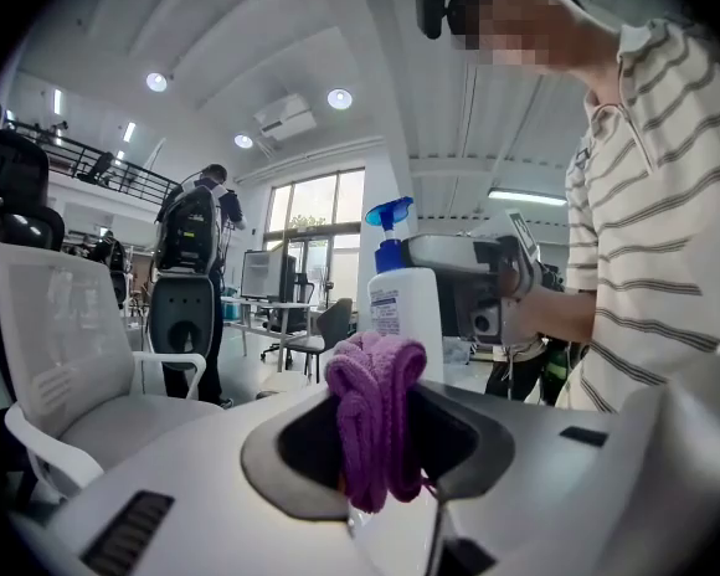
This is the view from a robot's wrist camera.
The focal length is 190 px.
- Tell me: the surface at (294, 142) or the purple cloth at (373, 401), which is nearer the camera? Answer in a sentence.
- In this photo, of the surface at (294, 142) and the purple cloth at (373, 401), the one closer to the camera is the purple cloth at (373, 401).
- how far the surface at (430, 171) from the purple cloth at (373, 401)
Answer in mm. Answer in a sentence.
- Measured in 3D, the distance from the surface at (430, 171) to the purple cloth at (373, 401) is 2579 mm.
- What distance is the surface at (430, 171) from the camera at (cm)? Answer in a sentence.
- The surface at (430, 171) lies at roughly 200.7 cm from the camera.
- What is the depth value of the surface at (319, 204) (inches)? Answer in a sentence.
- From where the picture was taken, the surface at (319, 204) is about 199.8 in away.
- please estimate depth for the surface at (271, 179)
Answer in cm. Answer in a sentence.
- From the lens, the surface at (271, 179) is about 526.2 cm away.
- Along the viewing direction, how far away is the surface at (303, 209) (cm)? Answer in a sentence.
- From the lens, the surface at (303, 209) is about 523.8 cm away.
